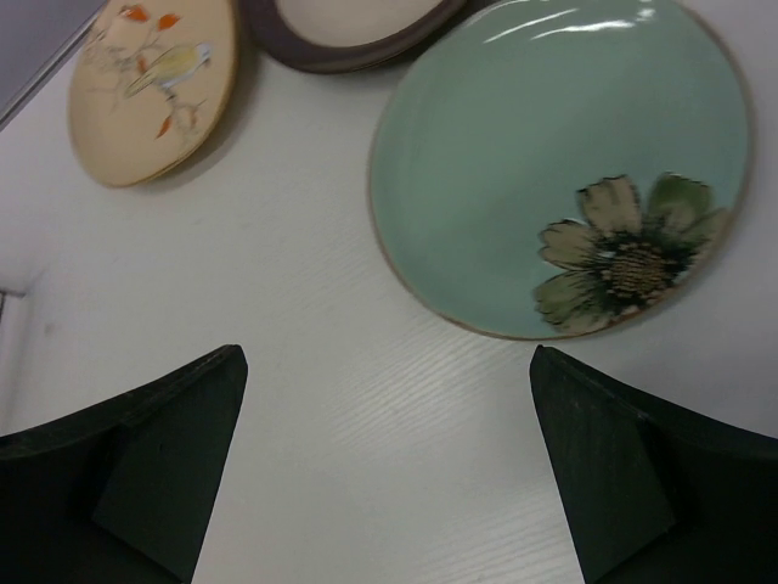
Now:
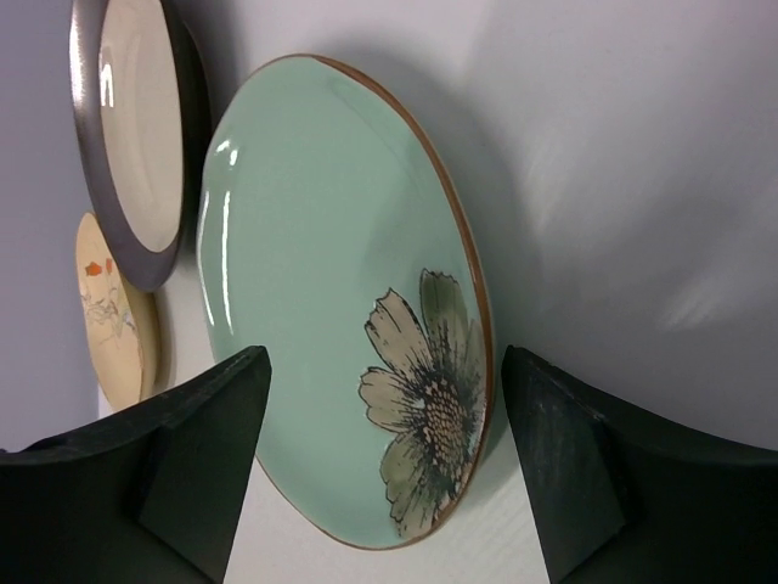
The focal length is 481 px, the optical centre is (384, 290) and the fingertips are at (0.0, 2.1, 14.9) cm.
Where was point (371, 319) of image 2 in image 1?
[588, 188]
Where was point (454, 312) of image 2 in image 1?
[687, 203]
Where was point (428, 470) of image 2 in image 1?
[600, 296]
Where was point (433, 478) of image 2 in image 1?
[607, 300]
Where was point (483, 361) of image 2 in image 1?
[715, 234]
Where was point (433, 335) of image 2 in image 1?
[652, 213]
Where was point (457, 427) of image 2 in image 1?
[654, 271]
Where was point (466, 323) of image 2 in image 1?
[703, 210]
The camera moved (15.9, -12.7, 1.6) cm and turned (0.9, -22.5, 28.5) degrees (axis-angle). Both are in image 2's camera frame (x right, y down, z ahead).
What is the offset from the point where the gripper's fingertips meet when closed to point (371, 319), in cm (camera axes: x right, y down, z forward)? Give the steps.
Same point in image 1: (588, 188)
Lens distortion: small
With the camera's turn undone = (588, 188) rotated by (-0.9, 22.5, -28.5) degrees = (756, 9)
Disparity in x = 756 - 371 = 385 px
Pixels from centre = 756 - 384 = 372 px
Depth = (focal length * move right - pixels from centre * move ahead) / disparity = (481 * 15.9 - 372 * 1.6) / 385 = (7647.9 - 595.2) / 385 = 7052.7 / 385 = 18.3 cm
Right of the camera = (x - centre x) * depth / focal length = (371 - 384) * 18.3 / 481 = -0.5 cm
Down from the camera = (y - centre y) * depth / focal length = (319 - 290) * 18.3 / 481 = 1.1 cm
Offset = (right, down, depth) - fingertips = (-0.5, 1.1, 18.3) - (0.0, 2.1, 14.9) = (-0.5, -1.0, 3.4) cm
Between the fingers? no
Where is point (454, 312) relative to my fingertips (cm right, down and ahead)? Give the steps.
Same point in image 1: (687, 203)
Lens distortion: small
With the camera's turn undone = (687, 203) rotated by (-0.9, 22.5, -28.5) degrees = (918, -68)
Disparity in x = 918 - 454 = 464 px
Pixels from centre = 918 - 384 = 534 px
Depth = (focal length * move right - pixels from centre * move ahead) / disparity = (481 * 15.9 - 534 * 1.6) / 464 = (7647.9 - 854.4) / 464 = 6793.5 / 464 = 14.6 cm
Right of the camera = (x - centre x) * depth / focal length = (454 - 384) * 14.6 / 481 = 2.1 cm
Down from the camera = (y - centre y) * depth / focal length = (312 - 290) * 14.6 / 481 = 0.7 cm
Offset = (right, down, depth) - fingertips = (2.1, 0.7, 14.6) - (0.0, 2.1, 14.9) = (2.1, -1.4, -0.3) cm
Between the fingers? maybe
